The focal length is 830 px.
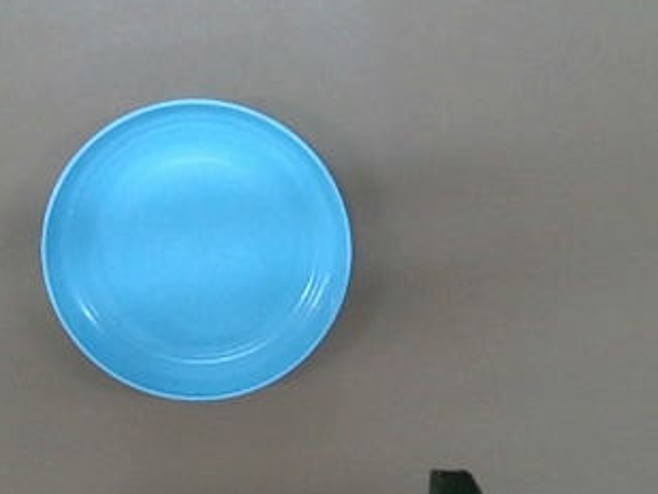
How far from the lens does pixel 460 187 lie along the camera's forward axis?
55.9 cm

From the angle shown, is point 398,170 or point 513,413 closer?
point 398,170

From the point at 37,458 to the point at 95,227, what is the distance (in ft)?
0.579

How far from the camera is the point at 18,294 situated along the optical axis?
54.7 cm

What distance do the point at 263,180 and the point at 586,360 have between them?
0.256m

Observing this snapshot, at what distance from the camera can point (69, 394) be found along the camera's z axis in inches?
22.38

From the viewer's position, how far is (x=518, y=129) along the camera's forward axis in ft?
1.814

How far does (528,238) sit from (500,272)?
0.096 ft

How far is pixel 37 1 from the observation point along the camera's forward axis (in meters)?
0.500

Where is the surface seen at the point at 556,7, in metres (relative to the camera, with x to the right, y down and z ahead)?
(0.145, -0.154, 0.535)

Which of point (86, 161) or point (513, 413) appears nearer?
point (86, 161)

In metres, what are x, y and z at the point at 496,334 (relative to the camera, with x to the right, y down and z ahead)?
(0.113, 0.058, 0.587)

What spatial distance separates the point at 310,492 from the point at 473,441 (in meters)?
0.120

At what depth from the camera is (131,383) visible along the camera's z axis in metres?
0.541

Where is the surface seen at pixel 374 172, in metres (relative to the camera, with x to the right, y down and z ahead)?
(0.029, -0.050, 0.551)

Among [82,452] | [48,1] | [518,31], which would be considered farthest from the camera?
[82,452]

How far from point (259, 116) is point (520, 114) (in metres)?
0.172

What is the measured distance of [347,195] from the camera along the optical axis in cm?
55.2

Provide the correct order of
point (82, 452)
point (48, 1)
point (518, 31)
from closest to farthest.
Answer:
point (48, 1)
point (518, 31)
point (82, 452)

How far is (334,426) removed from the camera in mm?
593

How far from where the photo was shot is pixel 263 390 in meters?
0.581

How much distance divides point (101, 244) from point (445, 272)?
23.1 cm

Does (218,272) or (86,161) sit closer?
(86,161)
